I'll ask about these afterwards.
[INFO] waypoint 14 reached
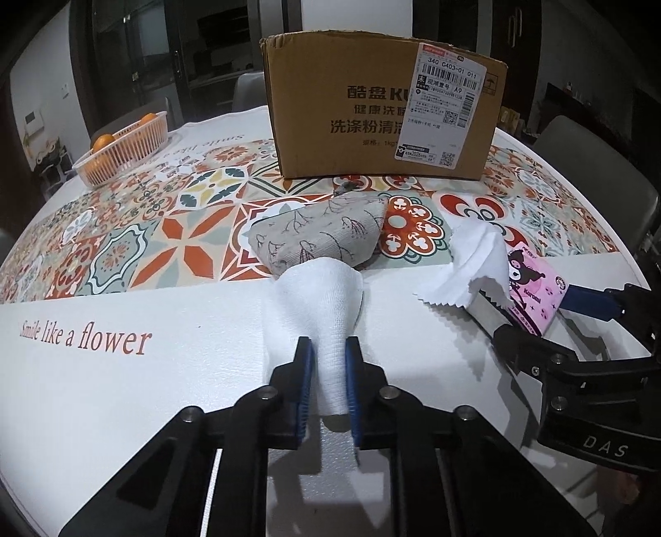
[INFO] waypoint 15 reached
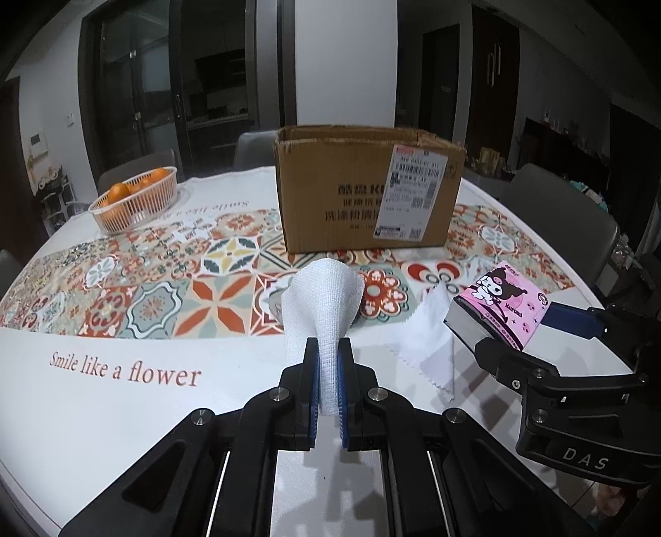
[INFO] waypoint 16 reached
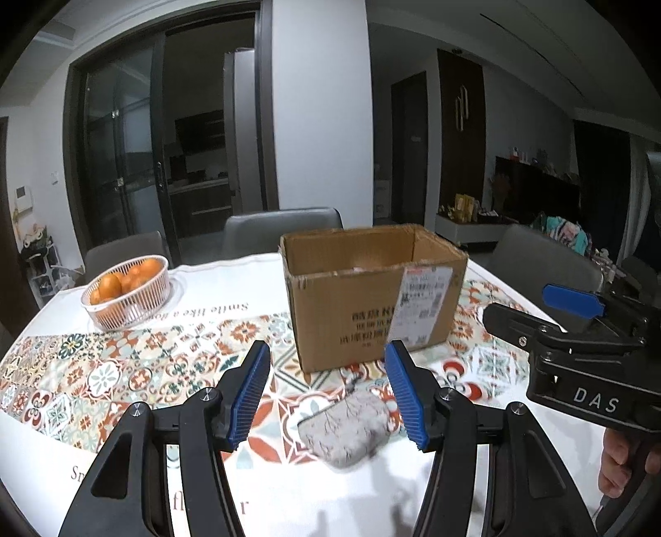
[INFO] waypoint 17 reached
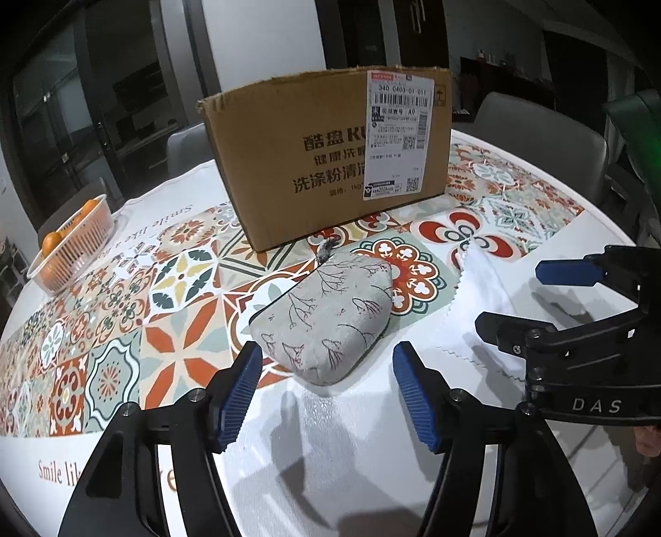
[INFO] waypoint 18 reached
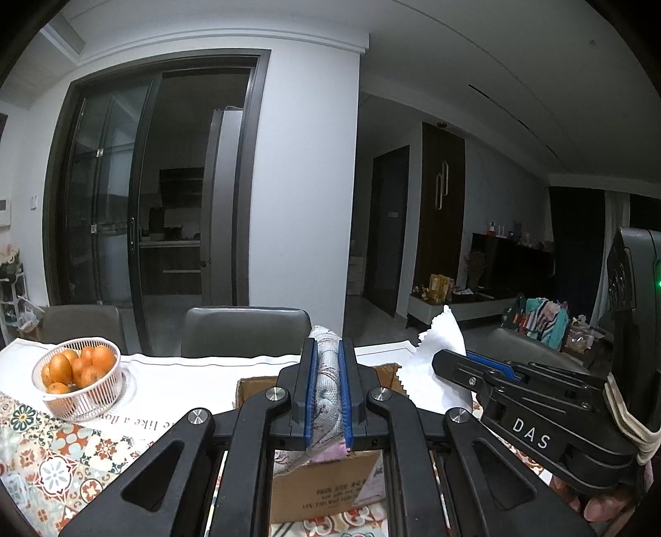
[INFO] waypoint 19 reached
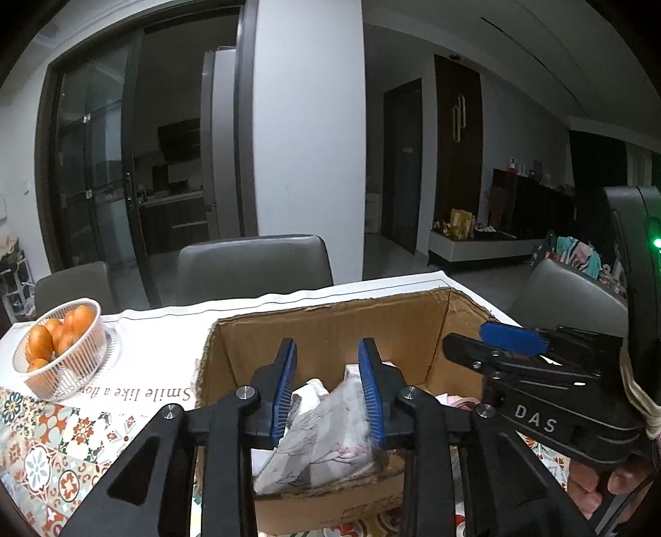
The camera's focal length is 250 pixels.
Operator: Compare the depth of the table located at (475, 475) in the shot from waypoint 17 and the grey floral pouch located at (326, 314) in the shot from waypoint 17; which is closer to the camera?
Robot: the table
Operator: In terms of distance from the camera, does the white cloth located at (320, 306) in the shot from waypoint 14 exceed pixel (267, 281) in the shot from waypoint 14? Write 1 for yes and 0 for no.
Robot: 0
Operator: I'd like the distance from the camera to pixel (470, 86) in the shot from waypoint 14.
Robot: 157 millimeters
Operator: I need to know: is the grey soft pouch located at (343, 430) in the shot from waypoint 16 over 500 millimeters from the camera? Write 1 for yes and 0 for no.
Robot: 0
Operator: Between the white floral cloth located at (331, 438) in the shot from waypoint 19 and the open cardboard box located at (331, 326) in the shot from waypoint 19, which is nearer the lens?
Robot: the white floral cloth
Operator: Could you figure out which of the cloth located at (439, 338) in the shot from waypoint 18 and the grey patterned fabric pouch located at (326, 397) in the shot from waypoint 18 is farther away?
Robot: the cloth
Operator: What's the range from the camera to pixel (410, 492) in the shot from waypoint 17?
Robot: 92 millimeters
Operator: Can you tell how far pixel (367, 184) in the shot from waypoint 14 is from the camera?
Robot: 234 millimeters
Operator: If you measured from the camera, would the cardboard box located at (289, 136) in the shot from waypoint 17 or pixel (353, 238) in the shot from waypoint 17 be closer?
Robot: the cardboard box located at (289, 136) in the shot from waypoint 17
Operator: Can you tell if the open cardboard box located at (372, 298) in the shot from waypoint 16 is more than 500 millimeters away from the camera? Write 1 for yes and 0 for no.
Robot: 0
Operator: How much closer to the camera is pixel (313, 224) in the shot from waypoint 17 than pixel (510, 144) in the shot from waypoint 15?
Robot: 1760 millimeters
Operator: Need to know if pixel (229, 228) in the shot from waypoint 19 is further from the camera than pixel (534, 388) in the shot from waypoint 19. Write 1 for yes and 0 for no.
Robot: 1
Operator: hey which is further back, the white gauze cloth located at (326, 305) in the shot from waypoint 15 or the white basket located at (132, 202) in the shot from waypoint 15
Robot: the white basket
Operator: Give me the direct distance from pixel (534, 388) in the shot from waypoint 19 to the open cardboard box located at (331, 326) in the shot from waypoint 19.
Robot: 168 millimeters
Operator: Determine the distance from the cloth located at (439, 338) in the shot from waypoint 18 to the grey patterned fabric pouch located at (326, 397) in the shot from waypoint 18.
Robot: 103 millimeters
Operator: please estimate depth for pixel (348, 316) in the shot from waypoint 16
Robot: 293 millimeters
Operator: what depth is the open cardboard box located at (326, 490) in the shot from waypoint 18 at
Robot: 195 millimeters
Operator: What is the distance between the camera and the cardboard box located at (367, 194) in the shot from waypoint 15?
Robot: 285 millimeters
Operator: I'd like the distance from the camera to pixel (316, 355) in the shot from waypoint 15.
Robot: 101 millimeters
